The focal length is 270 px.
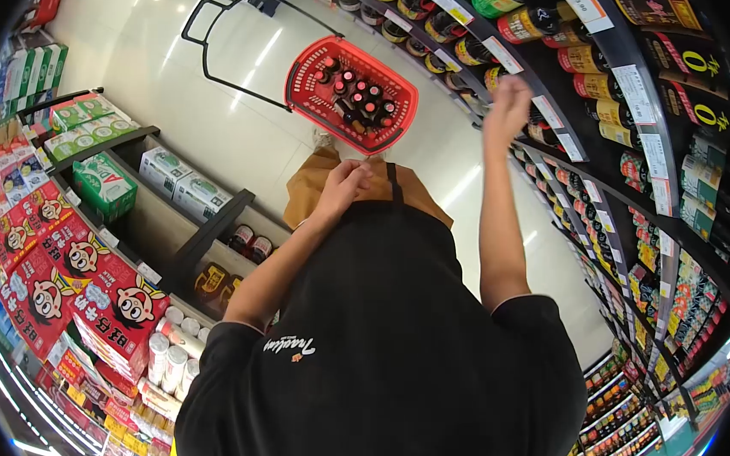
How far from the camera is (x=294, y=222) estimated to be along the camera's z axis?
572mm

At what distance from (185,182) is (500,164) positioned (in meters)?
1.257

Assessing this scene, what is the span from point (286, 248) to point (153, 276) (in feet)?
1.923

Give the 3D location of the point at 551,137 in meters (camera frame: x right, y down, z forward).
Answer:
(0.551, -0.268, 0.605)

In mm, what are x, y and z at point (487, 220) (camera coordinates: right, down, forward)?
(208, -14, 416)

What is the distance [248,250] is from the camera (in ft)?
3.854

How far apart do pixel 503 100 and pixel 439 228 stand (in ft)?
0.889

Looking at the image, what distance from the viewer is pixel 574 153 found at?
470 mm

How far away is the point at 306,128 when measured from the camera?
3.884 ft

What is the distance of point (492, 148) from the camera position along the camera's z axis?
383 millimetres

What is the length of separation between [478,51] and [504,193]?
15.53 inches

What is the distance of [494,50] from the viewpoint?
0.396 m

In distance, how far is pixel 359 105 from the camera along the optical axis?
40.33 inches

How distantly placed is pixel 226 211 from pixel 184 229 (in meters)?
0.240

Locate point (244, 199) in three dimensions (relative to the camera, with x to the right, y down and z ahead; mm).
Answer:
(-607, -146, 1232)

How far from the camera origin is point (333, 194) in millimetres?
435

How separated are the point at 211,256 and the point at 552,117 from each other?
3.933 feet

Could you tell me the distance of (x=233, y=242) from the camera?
1138mm
